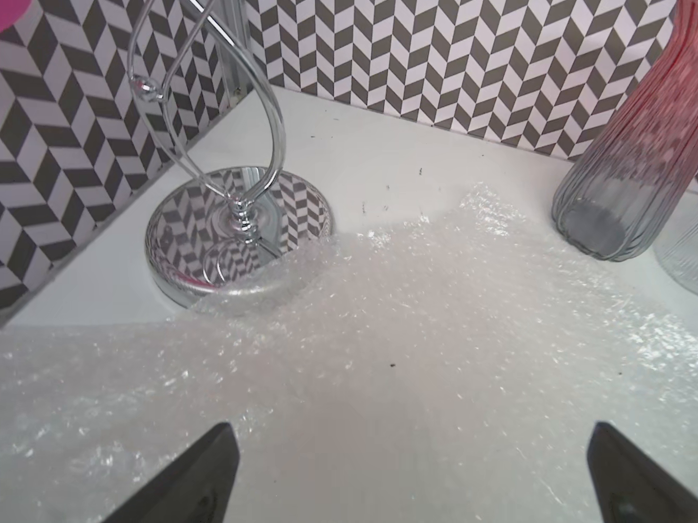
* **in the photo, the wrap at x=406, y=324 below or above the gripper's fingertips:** Above.
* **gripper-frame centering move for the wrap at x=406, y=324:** Right by 0.023 m, down by 0.102 m.
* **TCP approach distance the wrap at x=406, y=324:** 0.148 m.
